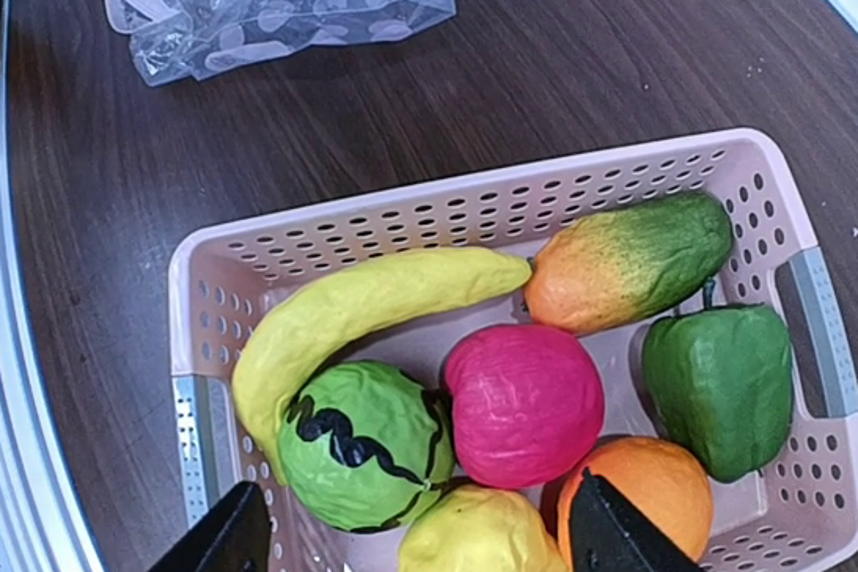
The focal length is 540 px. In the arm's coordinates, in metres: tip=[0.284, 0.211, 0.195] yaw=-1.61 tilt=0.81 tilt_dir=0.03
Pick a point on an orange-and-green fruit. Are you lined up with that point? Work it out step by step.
Orange-and-green fruit: at (632, 263)
Where the gripper would land, going straight down: (443, 469)
Offset right in the picture ~ 0.089 m
Offset up in the picture ~ 0.087 m
Picture right, in the arm's axes = (cos(yaw), sin(yaw)) = (cos(-1.61), sin(-1.61)) = (-0.039, -0.999)
Picture up, in the arm's axes = (-sin(yaw), cos(yaw)) = (0.999, -0.039)
Move = offset right * picture right + offset up * picture up = 0.089 * (-0.039, -0.999) + 0.087 * (0.999, -0.039) = (0.083, -0.092) m
New position = tip + move = (0.284, 0.211) + (0.083, -0.092) = (0.367, 0.119) m
Length of the move = sqrt(0.083**2 + (-0.092)**2) = 0.124 m
Lined up (within 0.02 m)? 0.124 >= 0.02, so no
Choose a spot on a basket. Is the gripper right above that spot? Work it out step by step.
Basket: at (420, 220)
Where the gripper would land, going straight down: (443, 469)
Offset right in the picture ~ -0.008 m
Offset up in the picture ~ 0.111 m
Picture right, in the arm's axes = (cos(yaw), sin(yaw)) = (cos(-1.61), sin(-1.61)) = (-0.039, -0.999)
Picture up, in the arm's axes = (-sin(yaw), cos(yaw)) = (0.999, -0.039)
Move = offset right * picture right + offset up * picture up = -0.008 * (-0.039, -0.999) + 0.111 * (0.999, -0.039) = (0.111, 0.004) m
New position = tip + move = (0.284, 0.211) + (0.111, 0.004) = (0.395, 0.215) m
Length of the move = sqrt(0.111**2 + 0.004**2) = 0.111 m
Lined up (within 0.02 m)? 0.111 >= 0.02, so no
